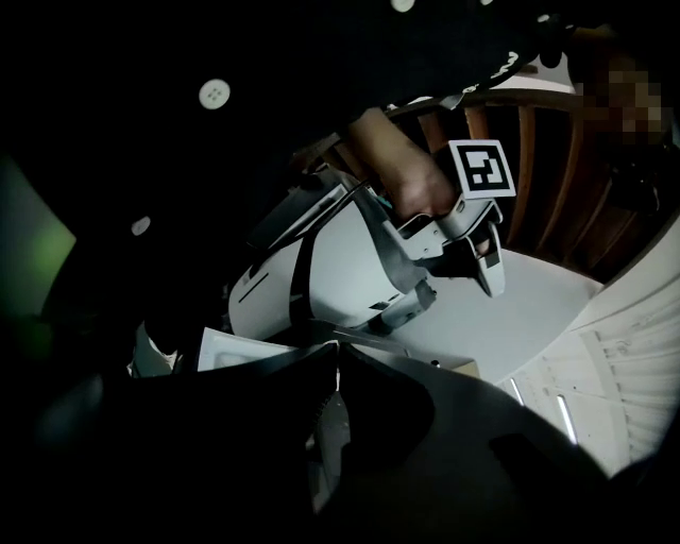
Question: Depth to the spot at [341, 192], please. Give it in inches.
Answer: around 21.0 inches

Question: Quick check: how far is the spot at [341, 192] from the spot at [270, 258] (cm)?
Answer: around 37.6 centimetres

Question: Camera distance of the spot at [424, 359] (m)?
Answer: around 1.228 metres

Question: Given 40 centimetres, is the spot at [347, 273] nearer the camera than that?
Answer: no

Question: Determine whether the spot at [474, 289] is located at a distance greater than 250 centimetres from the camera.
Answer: no

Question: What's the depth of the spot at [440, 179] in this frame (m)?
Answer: around 0.142 metres

